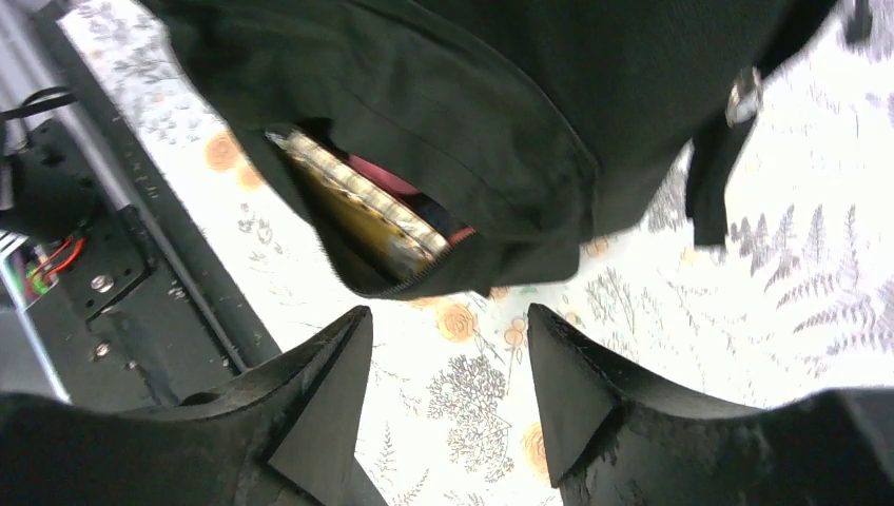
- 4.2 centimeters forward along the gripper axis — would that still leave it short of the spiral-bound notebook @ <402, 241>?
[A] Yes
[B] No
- [A] Yes
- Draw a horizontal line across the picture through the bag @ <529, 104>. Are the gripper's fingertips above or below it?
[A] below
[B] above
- [A] below
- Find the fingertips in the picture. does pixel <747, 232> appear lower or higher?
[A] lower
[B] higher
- [B] higher
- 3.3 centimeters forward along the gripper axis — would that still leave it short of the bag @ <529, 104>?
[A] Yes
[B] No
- [A] Yes
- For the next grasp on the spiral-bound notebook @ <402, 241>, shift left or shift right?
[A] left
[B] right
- [A] left
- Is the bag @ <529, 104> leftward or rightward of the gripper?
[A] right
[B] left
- [A] right
